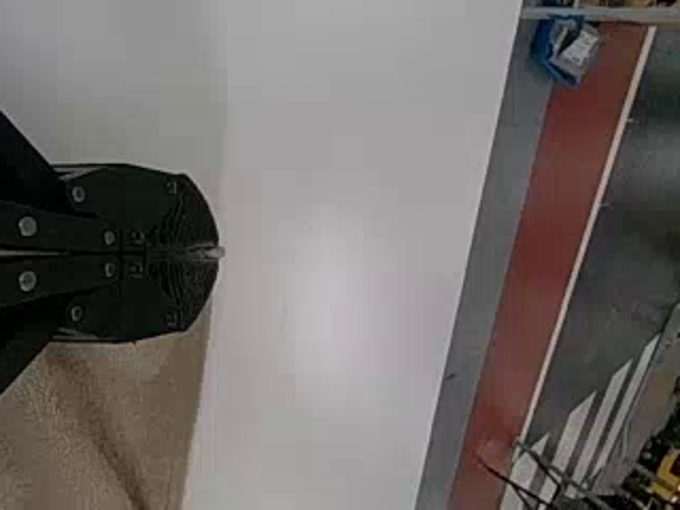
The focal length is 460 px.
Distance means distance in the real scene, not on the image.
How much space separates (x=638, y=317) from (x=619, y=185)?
7.571 feet

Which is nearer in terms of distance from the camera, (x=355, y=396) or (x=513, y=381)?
(x=355, y=396)

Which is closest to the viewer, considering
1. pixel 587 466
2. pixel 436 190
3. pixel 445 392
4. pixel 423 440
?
pixel 436 190

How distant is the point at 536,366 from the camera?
10.184 feet

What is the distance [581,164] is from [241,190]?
2.562 m

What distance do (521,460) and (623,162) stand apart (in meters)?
2.490

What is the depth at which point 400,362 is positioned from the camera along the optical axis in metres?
0.455

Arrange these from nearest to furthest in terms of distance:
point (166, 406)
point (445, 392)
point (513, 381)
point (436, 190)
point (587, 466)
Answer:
point (166, 406), point (436, 190), point (445, 392), point (513, 381), point (587, 466)

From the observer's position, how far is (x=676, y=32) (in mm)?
2570

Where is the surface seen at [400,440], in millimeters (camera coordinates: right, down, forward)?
(69, 209, 513)

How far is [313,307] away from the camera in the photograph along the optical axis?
1.168ft

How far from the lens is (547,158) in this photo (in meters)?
2.140

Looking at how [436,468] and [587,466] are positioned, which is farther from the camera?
[587,466]

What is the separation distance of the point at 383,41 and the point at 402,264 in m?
0.182

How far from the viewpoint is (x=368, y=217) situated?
1.166 ft

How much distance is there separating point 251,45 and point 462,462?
3.104m

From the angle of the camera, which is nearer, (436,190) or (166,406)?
(166,406)

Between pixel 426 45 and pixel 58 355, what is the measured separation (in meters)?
0.299

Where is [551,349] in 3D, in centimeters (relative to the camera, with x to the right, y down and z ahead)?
(150.1, 67.1, 315.8)

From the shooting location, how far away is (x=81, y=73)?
0.702 feet

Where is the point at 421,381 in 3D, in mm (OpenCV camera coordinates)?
(89, 137, 492)

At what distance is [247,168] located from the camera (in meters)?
0.281

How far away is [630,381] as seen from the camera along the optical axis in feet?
17.345
